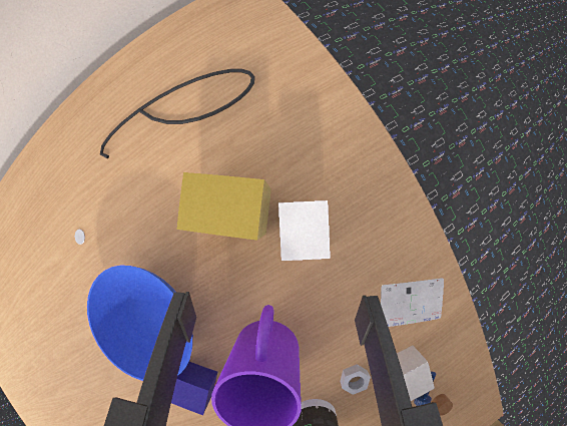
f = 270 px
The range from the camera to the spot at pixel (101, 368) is 304 mm.
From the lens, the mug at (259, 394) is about 247 mm away.
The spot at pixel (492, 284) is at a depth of 967 mm.
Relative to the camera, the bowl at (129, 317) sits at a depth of 297 mm.
